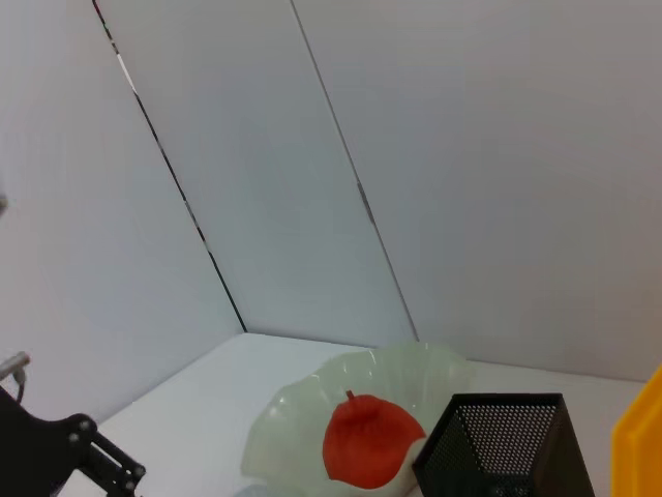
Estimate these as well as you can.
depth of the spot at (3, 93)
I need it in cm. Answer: 81.9
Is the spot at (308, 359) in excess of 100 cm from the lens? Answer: No
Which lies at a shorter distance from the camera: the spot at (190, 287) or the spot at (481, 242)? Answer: spot at (481, 242)
